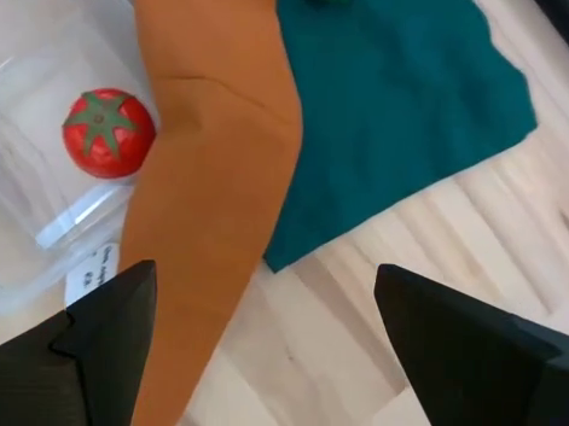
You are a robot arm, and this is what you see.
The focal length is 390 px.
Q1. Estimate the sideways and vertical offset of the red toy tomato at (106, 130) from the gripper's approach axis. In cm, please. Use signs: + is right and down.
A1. (-7.9, -2.1)

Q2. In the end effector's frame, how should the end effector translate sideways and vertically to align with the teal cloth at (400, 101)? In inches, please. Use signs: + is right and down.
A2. (4.5, -1.3)

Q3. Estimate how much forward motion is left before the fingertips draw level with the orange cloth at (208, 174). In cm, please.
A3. 9.3

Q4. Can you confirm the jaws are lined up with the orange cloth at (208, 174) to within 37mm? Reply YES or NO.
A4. YES

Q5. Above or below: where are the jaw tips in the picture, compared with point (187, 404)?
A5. above

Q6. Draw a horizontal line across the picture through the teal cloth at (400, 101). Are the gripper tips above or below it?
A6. below

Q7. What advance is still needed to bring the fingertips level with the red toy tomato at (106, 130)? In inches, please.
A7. 5.1

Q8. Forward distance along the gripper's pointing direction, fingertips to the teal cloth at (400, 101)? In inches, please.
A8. 7.7

